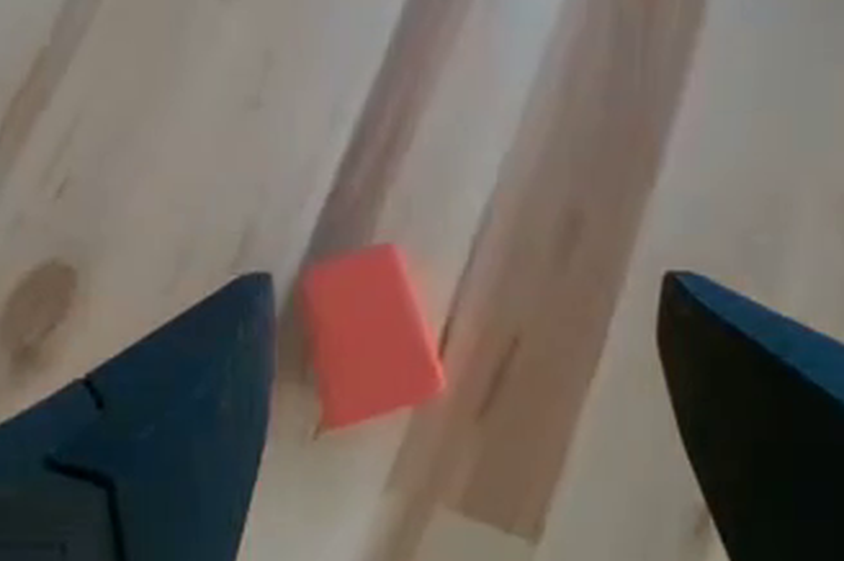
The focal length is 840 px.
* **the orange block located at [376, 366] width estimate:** 3.0 centimeters
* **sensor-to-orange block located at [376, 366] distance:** 21.2 centimeters
